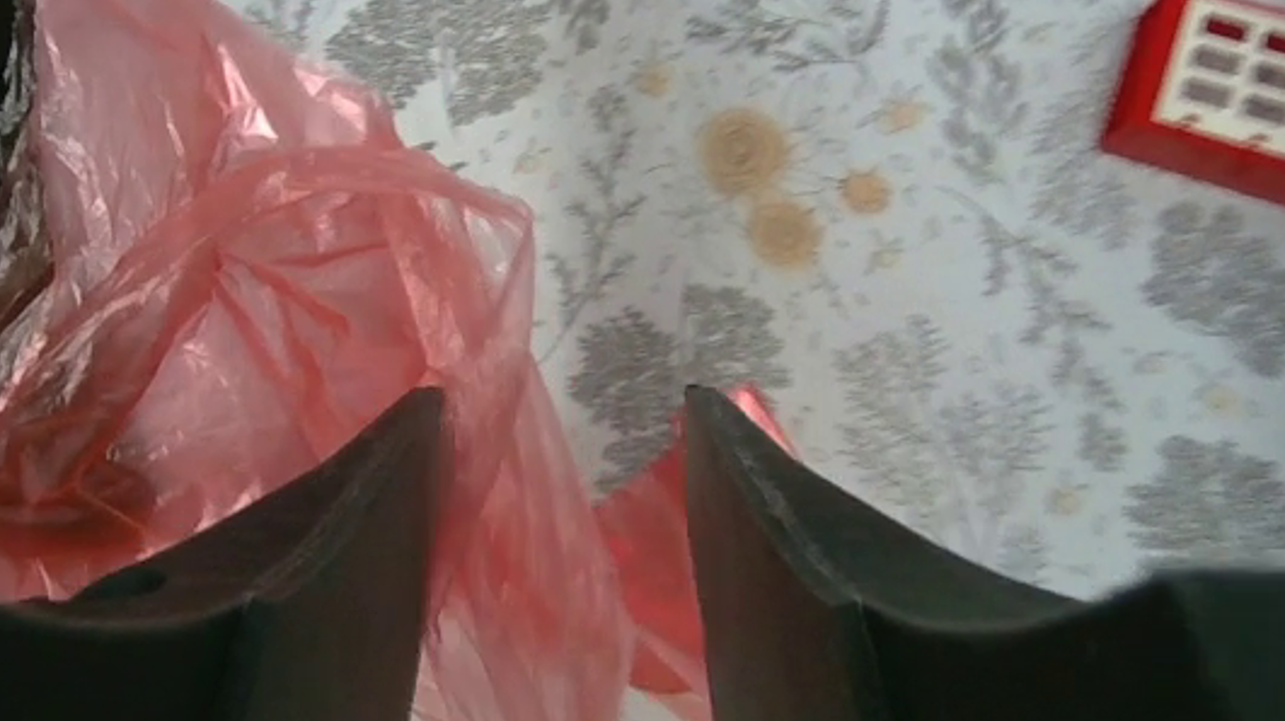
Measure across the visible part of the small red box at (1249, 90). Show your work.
Real size ≈ 6.9 cm
Endpoints: (1221, 184), (1275, 8)
Size in pixels = √((1275 − 1221)² + (184 − 8)²) = 184 px
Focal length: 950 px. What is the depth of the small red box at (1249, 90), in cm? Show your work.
Depth = focal length × real size / size in pixels = 950 × 6.9 / 184 = 35.6 cm
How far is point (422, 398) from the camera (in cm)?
13.8
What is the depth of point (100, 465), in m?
0.123
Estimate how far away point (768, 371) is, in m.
0.394
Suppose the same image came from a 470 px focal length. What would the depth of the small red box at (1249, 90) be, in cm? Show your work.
Depth = focal length × real size / size in pixels = 470 × 6.9 / 184 = 17.6 cm
